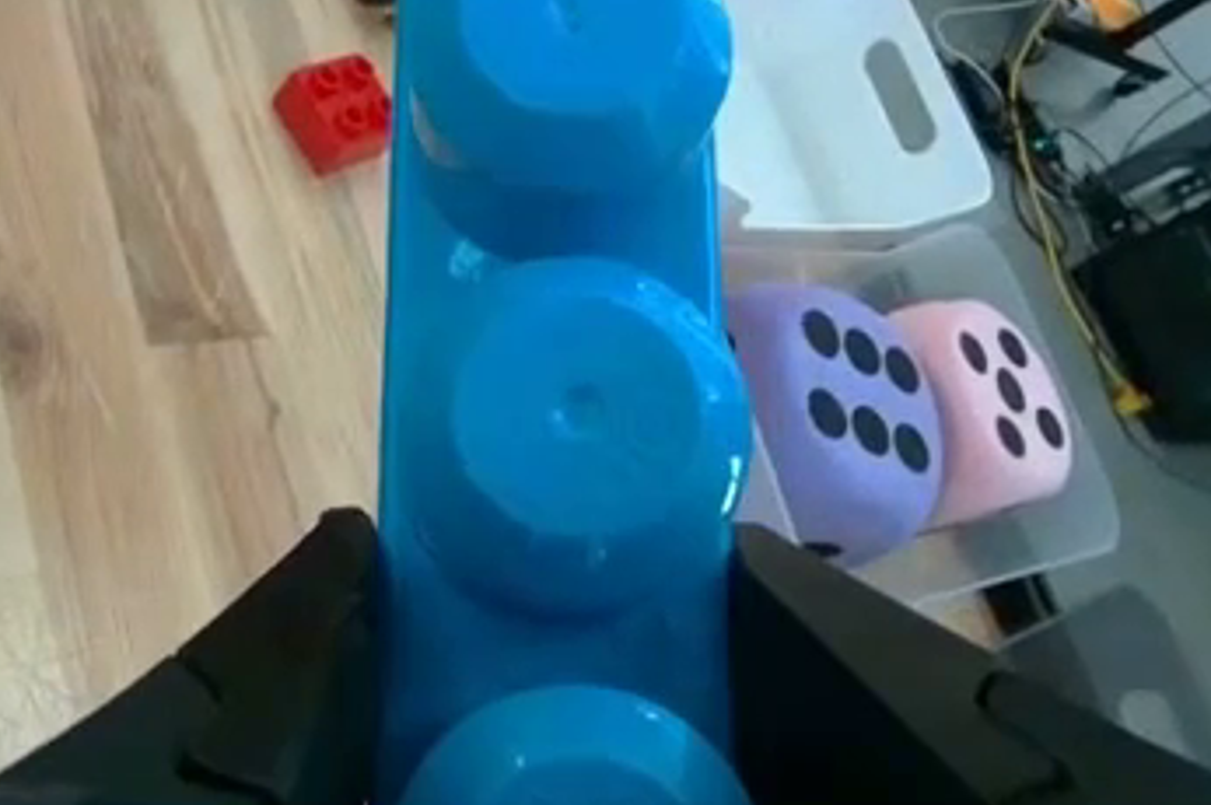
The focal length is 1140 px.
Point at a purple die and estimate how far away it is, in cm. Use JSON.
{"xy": [834, 379], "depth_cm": 36.3}
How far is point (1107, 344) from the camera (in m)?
2.696
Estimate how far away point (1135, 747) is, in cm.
6.4
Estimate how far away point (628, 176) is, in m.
0.095
